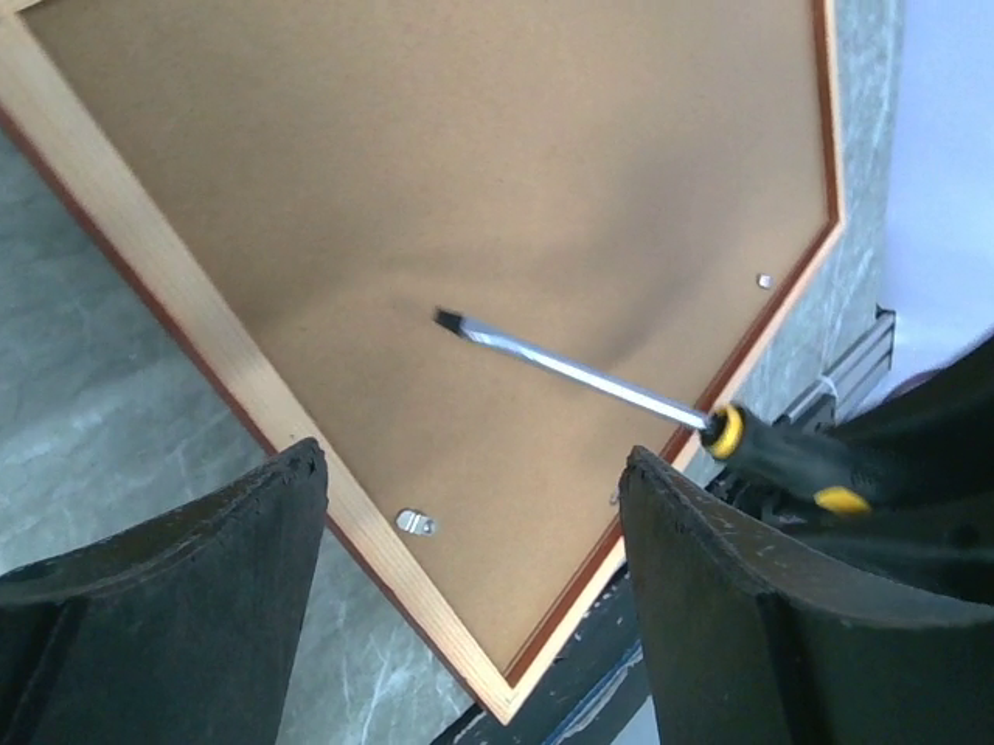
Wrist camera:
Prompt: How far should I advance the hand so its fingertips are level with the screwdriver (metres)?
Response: 0.034 m

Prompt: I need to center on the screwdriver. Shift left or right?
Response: right

